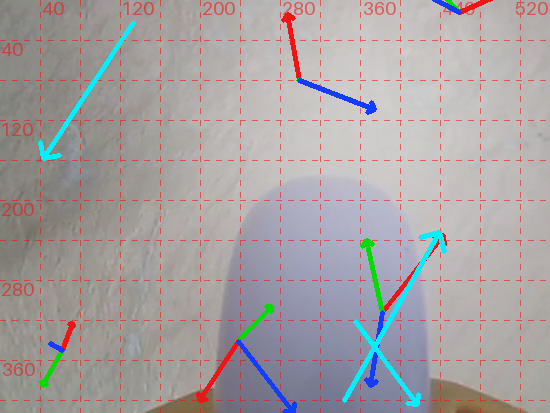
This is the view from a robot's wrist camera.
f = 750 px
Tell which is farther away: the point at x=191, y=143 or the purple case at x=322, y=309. the point at x=191, y=143
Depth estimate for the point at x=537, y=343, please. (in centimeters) I'd say 21.5 cm.
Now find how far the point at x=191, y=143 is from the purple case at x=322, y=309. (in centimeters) 8.2 cm
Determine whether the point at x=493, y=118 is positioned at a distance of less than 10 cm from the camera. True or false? false
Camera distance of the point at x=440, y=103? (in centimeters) It's about 18.7 cm away.
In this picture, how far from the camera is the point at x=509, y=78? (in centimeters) 20.5 cm, roughly.
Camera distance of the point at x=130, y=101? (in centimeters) Around 13.5 cm.
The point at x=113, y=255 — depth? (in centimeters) Close to 13.4 cm.
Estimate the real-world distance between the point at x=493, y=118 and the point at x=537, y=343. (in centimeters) I get 6.7 cm.
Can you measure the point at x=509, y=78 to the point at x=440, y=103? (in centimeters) They're about 3.1 cm apart.
